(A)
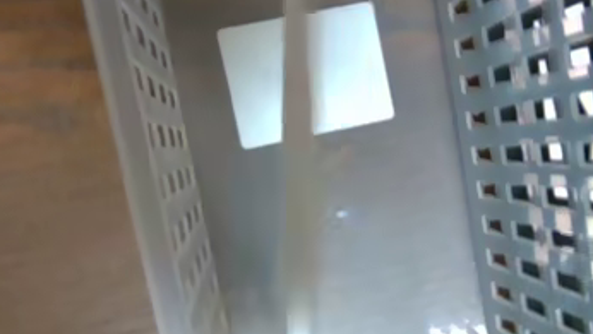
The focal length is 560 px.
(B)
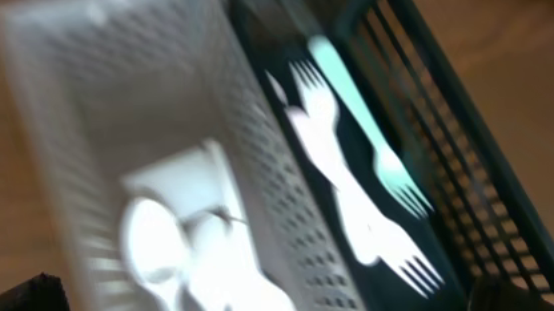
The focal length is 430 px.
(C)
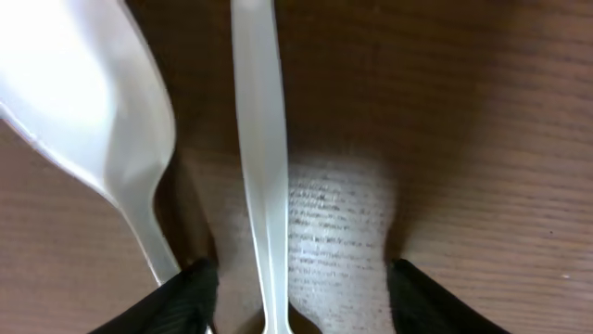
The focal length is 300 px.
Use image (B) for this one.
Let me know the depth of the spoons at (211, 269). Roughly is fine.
The scene depth at the spoons at (211, 269) is 30 cm.
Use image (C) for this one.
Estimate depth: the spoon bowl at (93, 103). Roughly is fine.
Seen from the camera, the spoon bowl at (93, 103) lies at a depth of 6 cm.
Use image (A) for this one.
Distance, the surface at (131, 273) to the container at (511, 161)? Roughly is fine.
A string stretched from the surface at (131, 273) to the container at (511, 161) would measure 14 cm.
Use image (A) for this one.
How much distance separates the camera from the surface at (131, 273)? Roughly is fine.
Looking through the camera, the surface at (131, 273) is about 21 cm away.
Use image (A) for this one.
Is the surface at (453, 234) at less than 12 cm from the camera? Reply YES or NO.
NO.
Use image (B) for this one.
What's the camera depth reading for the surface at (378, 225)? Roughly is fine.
Along the camera's viewing axis, the surface at (378, 225) is 31 cm out.
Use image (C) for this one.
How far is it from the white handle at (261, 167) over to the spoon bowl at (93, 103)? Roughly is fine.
Between the white handle at (261, 167) and the spoon bowl at (93, 103), the distance is 4 cm.
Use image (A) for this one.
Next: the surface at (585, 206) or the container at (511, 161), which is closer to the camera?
Looking at the surface at (585, 206) and the container at (511, 161), the camera sits closer to the surface at (585, 206).
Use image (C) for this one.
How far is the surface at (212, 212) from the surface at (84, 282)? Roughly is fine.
distance from the surface at (212, 212) to the surface at (84, 282) is roughly 6 cm
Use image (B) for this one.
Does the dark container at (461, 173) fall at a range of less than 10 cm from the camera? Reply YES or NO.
NO.
